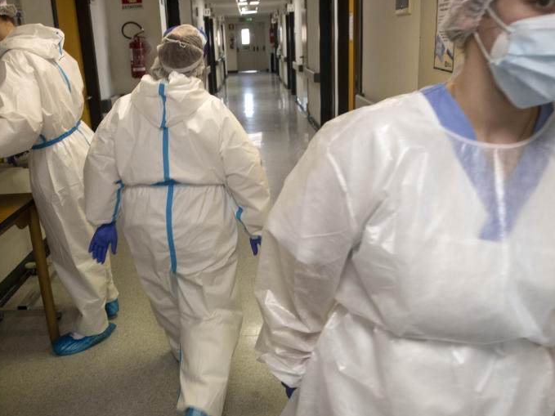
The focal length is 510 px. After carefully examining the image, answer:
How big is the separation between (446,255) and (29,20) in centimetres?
341

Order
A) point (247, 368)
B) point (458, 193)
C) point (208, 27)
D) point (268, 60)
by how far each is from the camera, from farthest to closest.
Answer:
point (268, 60)
point (208, 27)
point (247, 368)
point (458, 193)

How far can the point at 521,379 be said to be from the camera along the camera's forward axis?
36.4 inches

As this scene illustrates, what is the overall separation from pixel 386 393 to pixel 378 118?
0.50 meters

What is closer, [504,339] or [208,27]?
[504,339]

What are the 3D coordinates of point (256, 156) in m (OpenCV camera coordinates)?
(-0.08, -0.20, 1.95)

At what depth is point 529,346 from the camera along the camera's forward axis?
36.7 inches

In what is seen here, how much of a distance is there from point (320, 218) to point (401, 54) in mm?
2872

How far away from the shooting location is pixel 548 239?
0.87 meters

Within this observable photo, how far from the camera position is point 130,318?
2692 millimetres

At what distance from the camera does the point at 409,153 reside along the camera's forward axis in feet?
2.94

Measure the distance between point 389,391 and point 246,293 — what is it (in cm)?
204

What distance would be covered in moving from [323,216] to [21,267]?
278 centimetres

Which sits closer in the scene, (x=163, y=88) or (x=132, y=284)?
(x=163, y=88)

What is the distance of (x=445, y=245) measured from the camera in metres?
0.87

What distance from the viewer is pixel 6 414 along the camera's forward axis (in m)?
2.00

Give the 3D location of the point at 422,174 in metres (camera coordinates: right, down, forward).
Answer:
(0.24, -0.06, 0.89)

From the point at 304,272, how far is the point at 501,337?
0.36 m

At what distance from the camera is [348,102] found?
6277mm

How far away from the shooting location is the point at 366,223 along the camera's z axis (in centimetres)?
93

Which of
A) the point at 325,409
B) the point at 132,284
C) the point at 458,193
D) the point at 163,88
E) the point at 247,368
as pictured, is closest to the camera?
the point at 458,193

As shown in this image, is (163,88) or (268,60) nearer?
(163,88)

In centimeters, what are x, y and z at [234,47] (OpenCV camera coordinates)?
(-176, -658, 2100)
